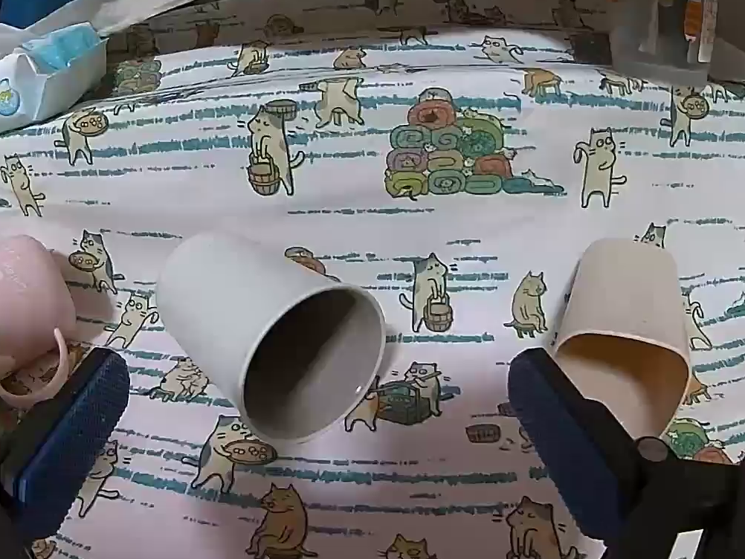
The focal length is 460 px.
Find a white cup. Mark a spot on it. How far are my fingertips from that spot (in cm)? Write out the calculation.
Where the fingertips would meet: at (324, 344), depth ≈ 12.9 cm
White cup: at (293, 342), depth ≈ 26.2 cm
Ahead = object depth − fingertip depth = 26.2 − 12.9 = 13.3 cm
Right of the fingertips ≈ -1.7 cm
Down from the fingertips ≈ 3.6 cm
Distance = √(ahead² + right² + down²) = √(13.3² + (-1.7)² + 3.6²) = 13.9 cm
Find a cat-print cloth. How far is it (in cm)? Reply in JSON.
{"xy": [433, 151], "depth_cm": 25.0}
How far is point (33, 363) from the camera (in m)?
0.266
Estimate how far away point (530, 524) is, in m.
0.143
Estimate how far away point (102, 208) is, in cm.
28.8
